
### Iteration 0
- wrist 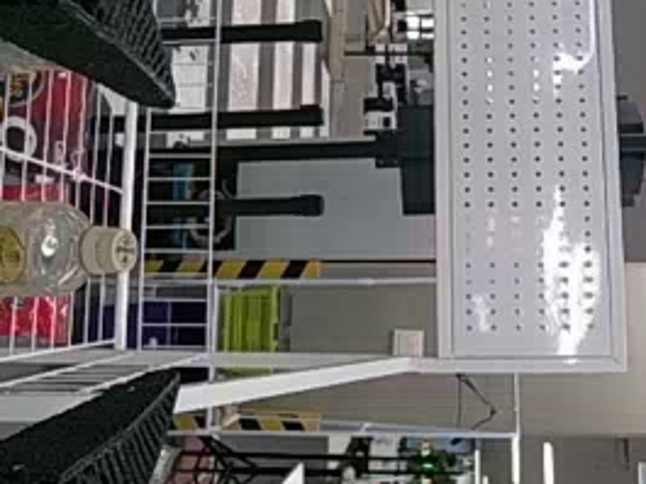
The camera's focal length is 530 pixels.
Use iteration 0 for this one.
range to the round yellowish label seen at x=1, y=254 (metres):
0.34

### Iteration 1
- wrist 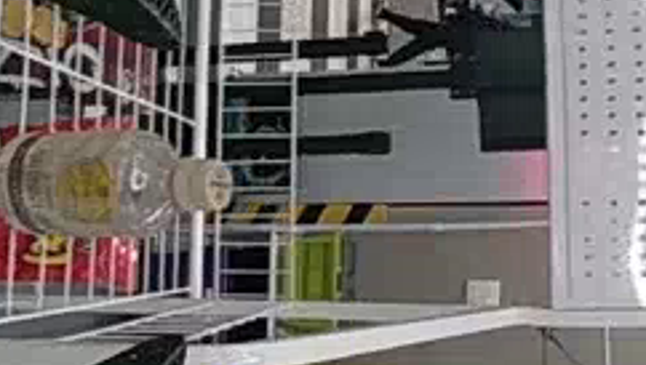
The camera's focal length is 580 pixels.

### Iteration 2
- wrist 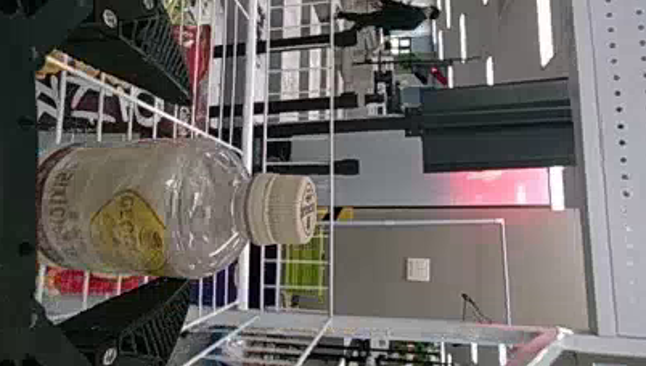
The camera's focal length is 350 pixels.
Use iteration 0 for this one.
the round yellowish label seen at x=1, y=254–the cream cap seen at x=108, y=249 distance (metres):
0.06

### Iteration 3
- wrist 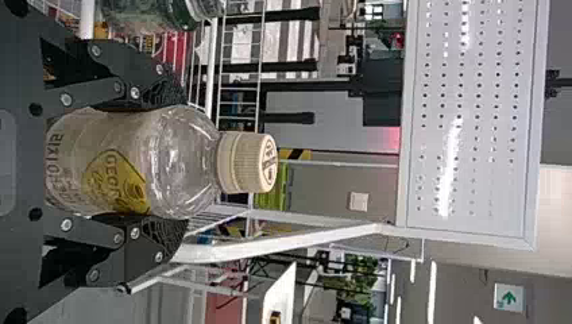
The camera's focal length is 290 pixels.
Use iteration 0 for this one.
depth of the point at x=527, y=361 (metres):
0.52
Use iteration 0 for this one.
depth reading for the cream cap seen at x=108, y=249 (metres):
0.35
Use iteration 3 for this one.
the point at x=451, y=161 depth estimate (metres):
0.44
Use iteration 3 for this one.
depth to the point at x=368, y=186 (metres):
2.05
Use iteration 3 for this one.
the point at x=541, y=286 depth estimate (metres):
2.35
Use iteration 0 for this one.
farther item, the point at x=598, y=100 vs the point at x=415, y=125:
point at x=415, y=125
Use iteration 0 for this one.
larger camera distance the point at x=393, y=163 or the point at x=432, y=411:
point at x=432, y=411
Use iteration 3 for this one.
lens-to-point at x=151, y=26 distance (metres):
0.32
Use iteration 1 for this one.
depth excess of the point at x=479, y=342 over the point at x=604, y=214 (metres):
1.56
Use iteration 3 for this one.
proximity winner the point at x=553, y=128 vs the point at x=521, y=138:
point at x=521, y=138
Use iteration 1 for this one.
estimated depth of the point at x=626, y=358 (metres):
1.88
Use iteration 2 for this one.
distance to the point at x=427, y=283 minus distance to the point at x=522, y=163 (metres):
0.57
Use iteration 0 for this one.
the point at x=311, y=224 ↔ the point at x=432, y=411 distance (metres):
0.93
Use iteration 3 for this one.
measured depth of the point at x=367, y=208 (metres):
2.05
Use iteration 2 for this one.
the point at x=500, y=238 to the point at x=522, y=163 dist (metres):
0.66
